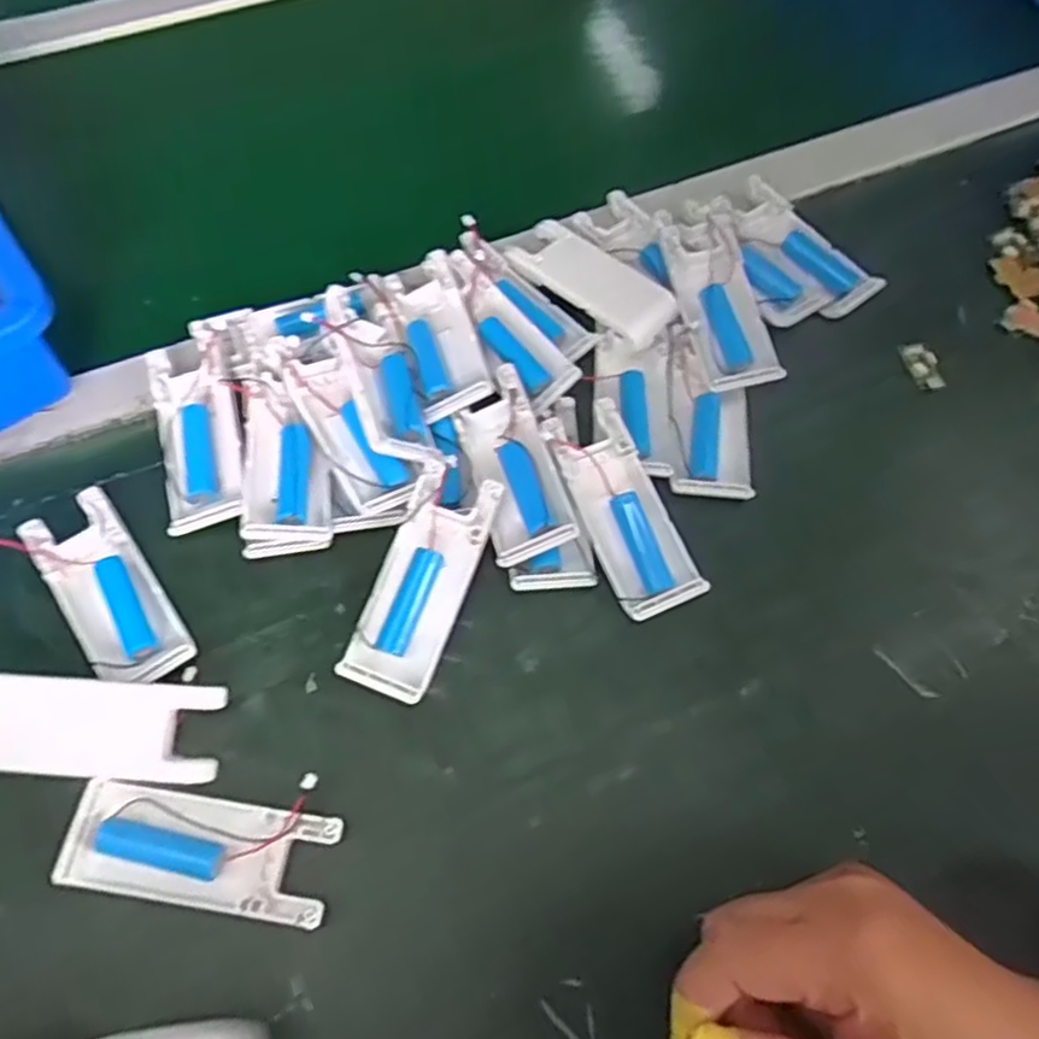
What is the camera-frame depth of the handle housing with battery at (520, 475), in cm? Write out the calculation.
Edge pixels: (501, 366), (572, 541)
True size across the line of sight ≈ 9.2 cm
Apparent size = √((572 − 501)² + (541 − 366)²) = 189 px
Focal length ≈ 780 px
Depth = focal length × true size ÷ apparent size = 780 × 9.2 ÷ 189 = 38.0 cm
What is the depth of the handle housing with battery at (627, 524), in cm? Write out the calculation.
Edge pixels: (557, 418), (655, 616)
True size across the line of sight ≈ 10.6 cm
Apparent size = √((655 − 557)² + (616 − 418)²) = 221 px
Depth = focal length × true size ÷ apparent size = 780 × 10.6 ÷ 221 = 37.4 cm
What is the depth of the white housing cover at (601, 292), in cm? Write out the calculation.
Edge pixels: (507, 246), (651, 343)
True size across the line of sight ≈ 10.0 cm
Apparent size = √((651 − 507)² + (343 − 246)²) = 174 px
Depth = focal length × true size ÷ apparent size = 780 × 10.0 ÷ 174 = 44.8 cm
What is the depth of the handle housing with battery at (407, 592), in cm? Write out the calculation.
Edge pixels: (483, 481), (387, 697)
True size across the line of sight ≈ 10.8 cm
Apparent size = √((483 − 387)² + (697 − 481)²) = 236 px
Depth = focal length × true size ÷ apparent size = 780 × 10.8 ÷ 236 = 35.7 cm
